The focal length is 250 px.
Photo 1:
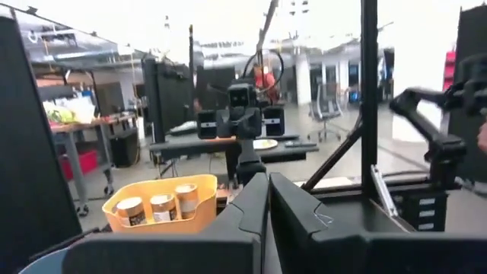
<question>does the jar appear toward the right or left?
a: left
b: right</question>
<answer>a</answer>
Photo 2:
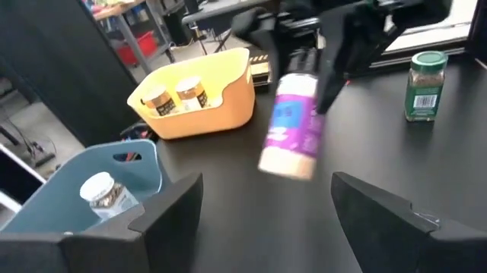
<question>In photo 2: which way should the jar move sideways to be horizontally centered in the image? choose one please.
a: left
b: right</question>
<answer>a</answer>
